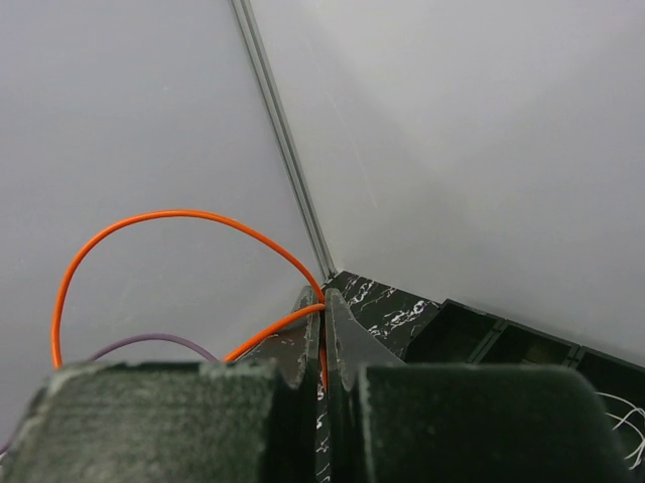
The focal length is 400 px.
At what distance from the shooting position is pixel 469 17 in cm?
52.4

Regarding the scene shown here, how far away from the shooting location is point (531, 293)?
0.70 metres

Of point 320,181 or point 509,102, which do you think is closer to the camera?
point 509,102

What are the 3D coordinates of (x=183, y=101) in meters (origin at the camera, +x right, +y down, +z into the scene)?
(-0.282, -0.287, 0.776)

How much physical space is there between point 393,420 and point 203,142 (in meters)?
0.86

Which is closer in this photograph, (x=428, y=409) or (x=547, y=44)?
(x=428, y=409)

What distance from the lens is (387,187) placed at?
807 mm

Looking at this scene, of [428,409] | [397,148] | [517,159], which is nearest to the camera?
[428,409]

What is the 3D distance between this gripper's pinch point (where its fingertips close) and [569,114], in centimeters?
51.0

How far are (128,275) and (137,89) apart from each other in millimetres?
354

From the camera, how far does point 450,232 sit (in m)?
0.76

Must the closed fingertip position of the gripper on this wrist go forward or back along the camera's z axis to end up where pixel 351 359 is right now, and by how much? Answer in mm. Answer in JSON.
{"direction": "back", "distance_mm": 67}

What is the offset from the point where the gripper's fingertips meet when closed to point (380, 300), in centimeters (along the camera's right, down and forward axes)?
(13.2, 11.3, 80.9)

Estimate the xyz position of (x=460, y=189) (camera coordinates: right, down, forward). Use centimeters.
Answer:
(23.2, -9.8, 68.6)

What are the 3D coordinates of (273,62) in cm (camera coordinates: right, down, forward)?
(-11.3, -39.0, 83.7)

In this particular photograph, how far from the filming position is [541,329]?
2.394 ft

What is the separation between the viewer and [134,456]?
0.03m

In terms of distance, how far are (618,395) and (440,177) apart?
1.448 feet

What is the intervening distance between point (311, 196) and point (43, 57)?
0.60 m

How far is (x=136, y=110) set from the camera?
72.1 cm

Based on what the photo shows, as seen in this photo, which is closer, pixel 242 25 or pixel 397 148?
pixel 397 148

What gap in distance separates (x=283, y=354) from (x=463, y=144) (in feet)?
2.04

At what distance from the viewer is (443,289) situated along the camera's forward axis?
85.9 cm

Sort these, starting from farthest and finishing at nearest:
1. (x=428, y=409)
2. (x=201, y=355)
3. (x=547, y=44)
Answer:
(x=201, y=355)
(x=547, y=44)
(x=428, y=409)

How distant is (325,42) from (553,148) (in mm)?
431

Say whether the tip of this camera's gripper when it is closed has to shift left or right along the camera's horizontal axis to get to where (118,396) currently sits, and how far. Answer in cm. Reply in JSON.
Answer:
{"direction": "left", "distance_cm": 1.6}

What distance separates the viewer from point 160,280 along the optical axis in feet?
2.70
